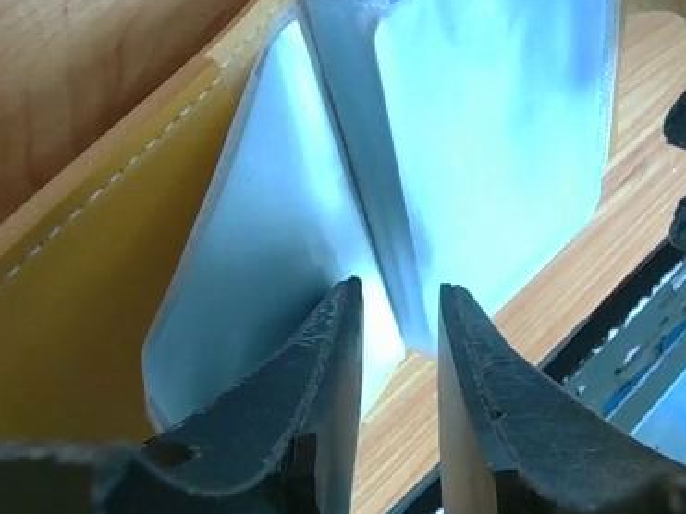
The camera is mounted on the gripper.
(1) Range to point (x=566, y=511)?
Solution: 1.6 inches.
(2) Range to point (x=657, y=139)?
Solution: 9.5 inches.
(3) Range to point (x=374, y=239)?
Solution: 5.8 inches.
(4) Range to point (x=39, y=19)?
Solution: 3.7 inches.
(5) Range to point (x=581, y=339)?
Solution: 11.9 inches.
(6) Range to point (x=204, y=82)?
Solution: 4.3 inches.
